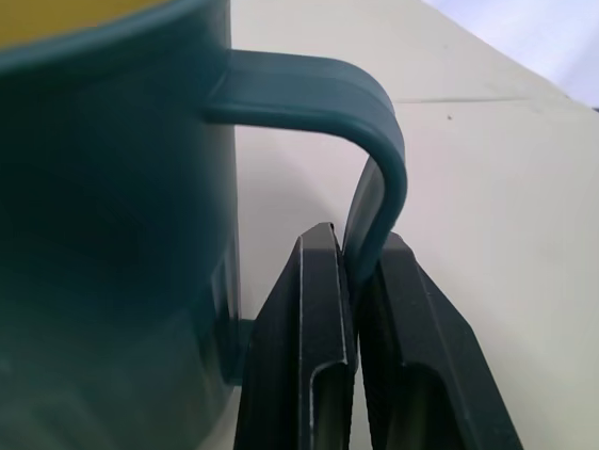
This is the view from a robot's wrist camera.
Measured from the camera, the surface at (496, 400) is 0.058 m away.
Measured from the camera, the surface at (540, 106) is 0.302 m away.
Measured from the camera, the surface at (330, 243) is 0.077 m away.
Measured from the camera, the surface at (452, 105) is 0.287 m away.
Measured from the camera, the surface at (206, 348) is 0.085 m away.
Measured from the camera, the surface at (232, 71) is 0.063 m away.
